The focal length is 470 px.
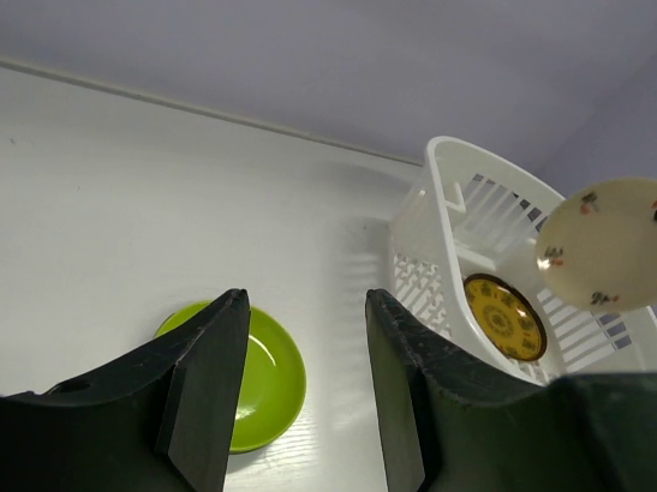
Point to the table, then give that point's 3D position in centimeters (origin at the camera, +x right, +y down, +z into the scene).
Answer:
(81, 191), at (-27.1, -6.0, 50.9)

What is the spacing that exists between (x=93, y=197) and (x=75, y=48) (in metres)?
0.240

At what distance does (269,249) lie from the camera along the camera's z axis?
1.910 feet

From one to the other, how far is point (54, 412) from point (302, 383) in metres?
0.419

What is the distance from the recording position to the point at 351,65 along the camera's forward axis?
72.3 cm

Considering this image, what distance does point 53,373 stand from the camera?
382mm

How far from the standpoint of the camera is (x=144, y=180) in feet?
1.837

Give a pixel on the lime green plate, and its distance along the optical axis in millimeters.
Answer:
(263, 375), 452 millimeters

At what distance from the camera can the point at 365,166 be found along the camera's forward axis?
809 mm

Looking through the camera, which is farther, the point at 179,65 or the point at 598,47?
the point at 598,47

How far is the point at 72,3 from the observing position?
56.7 centimetres

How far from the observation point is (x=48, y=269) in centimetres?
43.5

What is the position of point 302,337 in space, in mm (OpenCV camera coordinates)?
(-29, 101, 519)

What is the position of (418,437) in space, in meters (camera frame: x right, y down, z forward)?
(0.014, 0.029, 0.071)

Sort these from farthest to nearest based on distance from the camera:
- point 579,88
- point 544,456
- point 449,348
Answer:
1. point 579,88
2. point 449,348
3. point 544,456

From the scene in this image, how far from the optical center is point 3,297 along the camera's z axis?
40.1cm

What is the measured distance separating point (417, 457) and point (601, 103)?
1.030m

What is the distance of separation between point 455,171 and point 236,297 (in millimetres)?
567

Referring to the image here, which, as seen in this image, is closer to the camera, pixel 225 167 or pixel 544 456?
pixel 544 456
